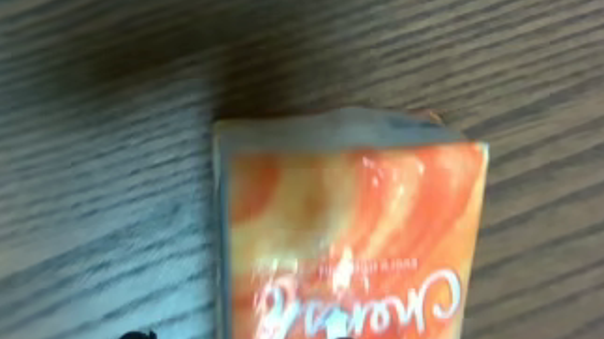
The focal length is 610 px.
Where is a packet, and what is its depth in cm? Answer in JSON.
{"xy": [352, 182], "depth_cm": 11.2}
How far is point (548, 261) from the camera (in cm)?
15.7
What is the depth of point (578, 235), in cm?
15.6
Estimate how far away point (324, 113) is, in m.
0.134
